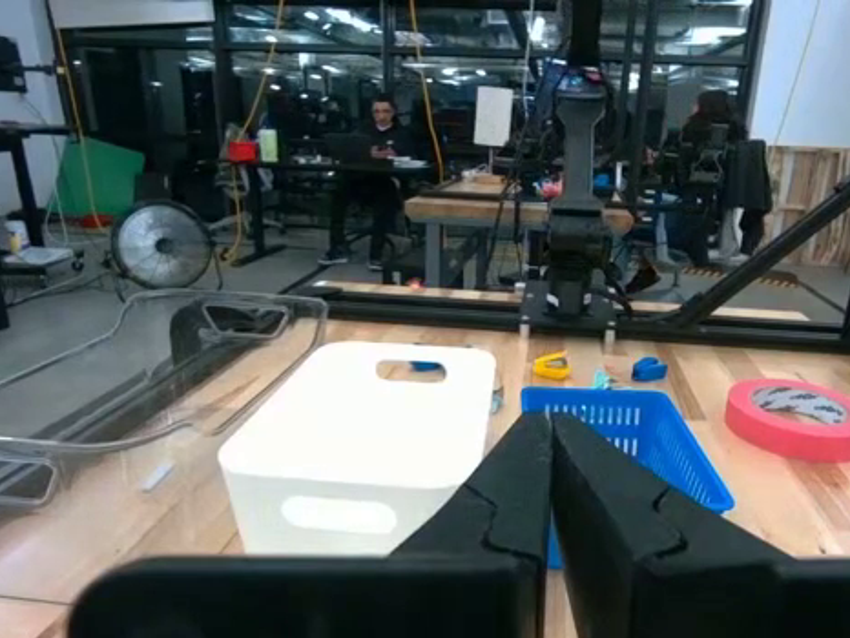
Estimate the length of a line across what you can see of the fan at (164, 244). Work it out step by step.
True size ≈ 56.5 cm
Endpoints: (112, 244), (212, 244)
Apparent size = 212 − 112 = 100 px
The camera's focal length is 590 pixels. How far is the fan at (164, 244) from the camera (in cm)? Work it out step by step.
Distance = focal length × true size / apparent size = 590 × 56.5 / 100 = 333.4 cm
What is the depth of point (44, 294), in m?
3.590
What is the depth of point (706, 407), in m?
0.588
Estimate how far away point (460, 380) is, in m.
0.478
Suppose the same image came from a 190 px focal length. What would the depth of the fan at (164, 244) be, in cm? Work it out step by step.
Distance = focal length × true size / apparent size = 190 × 56.5 / 100 = 107.3 cm
